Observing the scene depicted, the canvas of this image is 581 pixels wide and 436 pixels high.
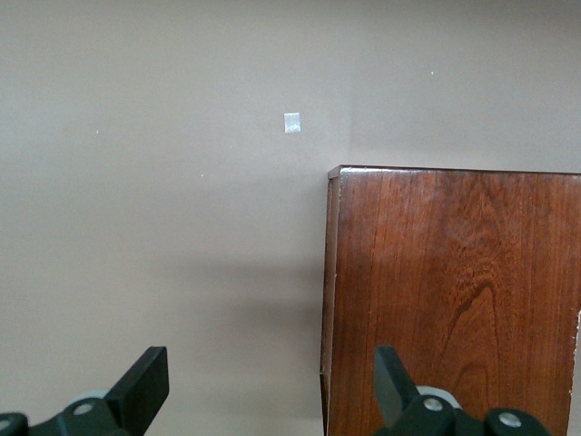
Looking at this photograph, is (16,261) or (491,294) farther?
(16,261)

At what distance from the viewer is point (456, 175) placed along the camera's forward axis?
0.35m

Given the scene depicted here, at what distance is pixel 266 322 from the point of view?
593 mm

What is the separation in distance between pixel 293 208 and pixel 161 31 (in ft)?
1.14

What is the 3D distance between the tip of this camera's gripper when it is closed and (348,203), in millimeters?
218

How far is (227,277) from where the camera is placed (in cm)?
58.7

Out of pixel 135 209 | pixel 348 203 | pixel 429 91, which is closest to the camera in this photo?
pixel 348 203

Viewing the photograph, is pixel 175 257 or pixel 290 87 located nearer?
pixel 290 87

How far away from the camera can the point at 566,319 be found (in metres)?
0.36

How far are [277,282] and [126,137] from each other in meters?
0.34

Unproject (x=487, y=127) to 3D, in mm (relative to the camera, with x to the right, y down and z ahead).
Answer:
(305, -148, 547)

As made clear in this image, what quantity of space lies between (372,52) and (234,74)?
21.7 centimetres

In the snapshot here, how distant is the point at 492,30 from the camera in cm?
53.1

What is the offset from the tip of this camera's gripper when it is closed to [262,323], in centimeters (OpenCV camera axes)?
(-4.1, 10.9, 42.9)

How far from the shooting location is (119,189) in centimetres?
57.8

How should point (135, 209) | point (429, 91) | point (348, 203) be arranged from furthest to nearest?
point (135, 209), point (429, 91), point (348, 203)

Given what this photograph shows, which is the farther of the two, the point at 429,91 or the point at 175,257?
the point at 175,257

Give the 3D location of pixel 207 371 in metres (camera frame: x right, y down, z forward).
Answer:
(-0.148, 0.258, 0.605)

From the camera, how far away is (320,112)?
553 millimetres

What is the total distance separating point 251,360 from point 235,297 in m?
0.11

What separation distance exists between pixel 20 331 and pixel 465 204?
0.73 meters

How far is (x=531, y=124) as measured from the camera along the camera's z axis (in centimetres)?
54.4

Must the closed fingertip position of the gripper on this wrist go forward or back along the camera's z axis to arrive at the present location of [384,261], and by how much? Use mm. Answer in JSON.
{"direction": "forward", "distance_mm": 197}

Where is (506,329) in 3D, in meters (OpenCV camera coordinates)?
(0.223, 0.112, 0.365)

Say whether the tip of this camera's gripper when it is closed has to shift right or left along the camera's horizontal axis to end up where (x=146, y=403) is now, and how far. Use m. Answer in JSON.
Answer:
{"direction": "left", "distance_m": 0.045}

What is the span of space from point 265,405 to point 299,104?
1.671ft

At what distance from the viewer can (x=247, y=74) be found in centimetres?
55.1
